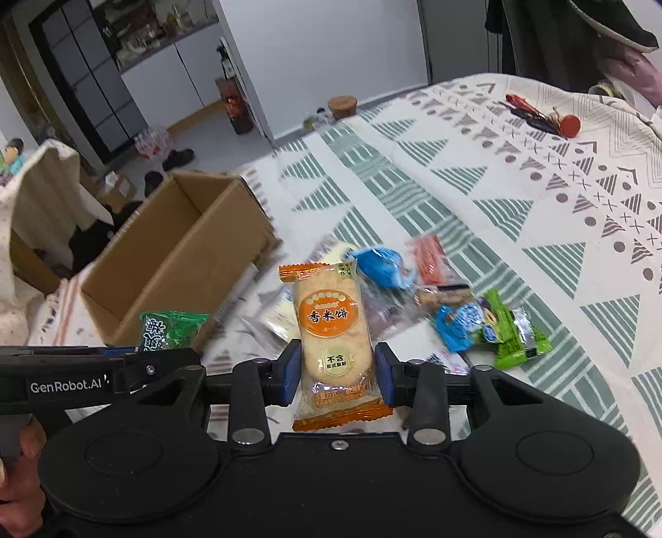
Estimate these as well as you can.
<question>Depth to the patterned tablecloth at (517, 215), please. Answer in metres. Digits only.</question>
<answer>0.297</answer>
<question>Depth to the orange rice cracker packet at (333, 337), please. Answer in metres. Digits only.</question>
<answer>0.132</answer>
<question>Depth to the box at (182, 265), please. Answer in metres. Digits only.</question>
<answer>0.252</answer>
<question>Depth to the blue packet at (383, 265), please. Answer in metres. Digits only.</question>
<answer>0.275</answer>
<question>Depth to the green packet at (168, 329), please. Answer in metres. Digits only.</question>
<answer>0.184</answer>
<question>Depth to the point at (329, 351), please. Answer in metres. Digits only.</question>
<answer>0.129</answer>
